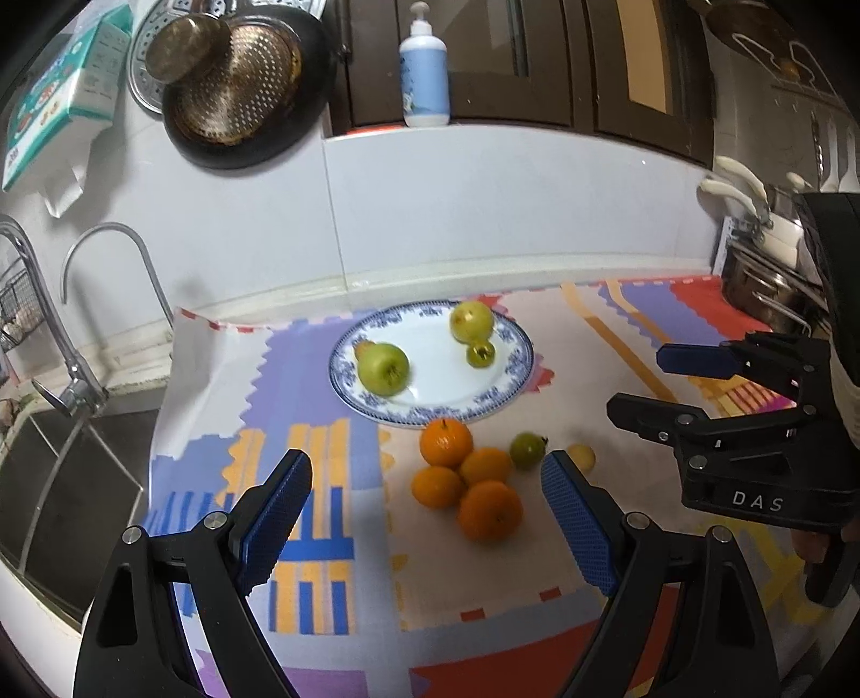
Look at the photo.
[request] Check whether the width of the green apple is under 2 centimetres. Write 1 for yes and 0 for no.
[reply] 0
[request] What is the Euclidean distance between the small green fruit at [527, 450] and the blue-rimmed white plate at [500, 395]?
[reply] 7.1 centimetres
[request] Between the mat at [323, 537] and the yellow-green fruit at [472, 321], what's the distance?
[reply] 25.5 centimetres
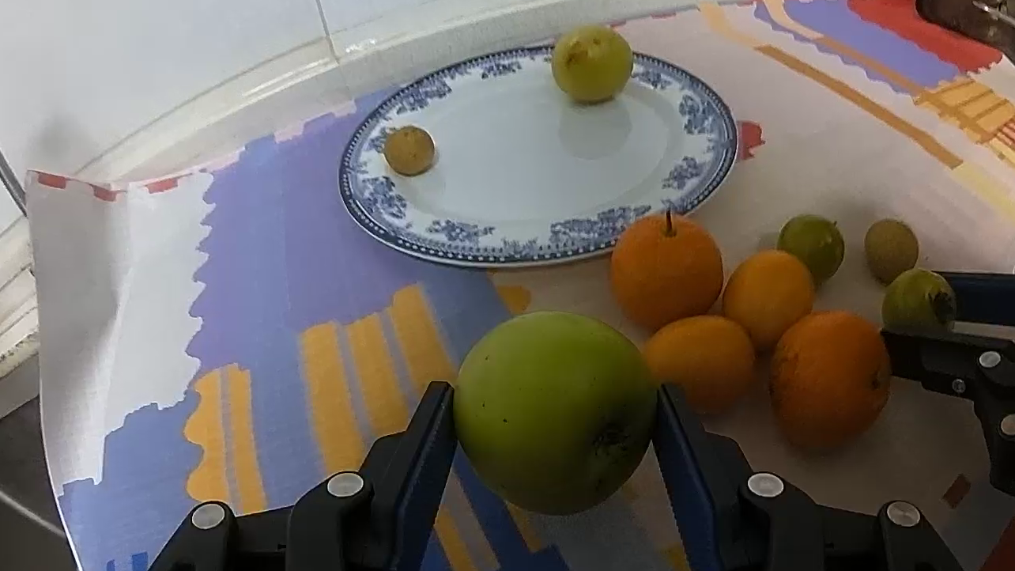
[request] What is the Euclidean distance between the blue-and-white plate at [512, 174] and the green apple at [555, 411]?
[reply] 17.0 centimetres
[request] Between the yellow-green fruit at [591, 62] and the small brownish fruit at [409, 150], what's the distance?
[reply] 11.3 centimetres
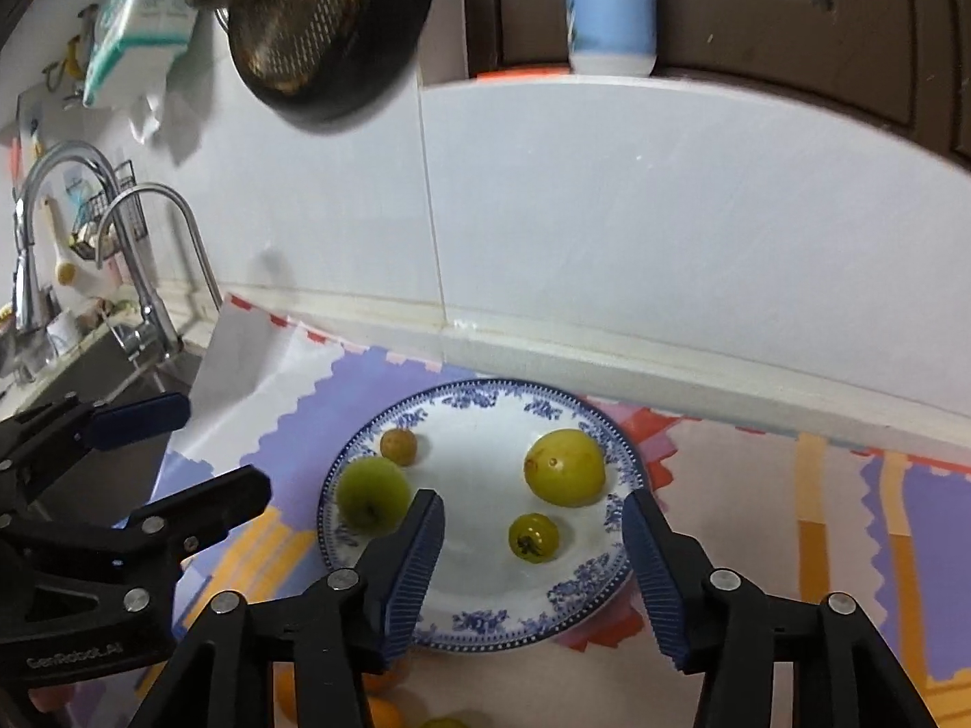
[request] What is the Euclidean distance between the small brownish fruit at [399, 446] and the yellow-green fruit at [565, 466]?
[reply] 12.2 centimetres
[request] Between the green apple at [373, 492] and the blue-and-white plate at [595, 585], what's the distance?
[reply] 13.5 centimetres
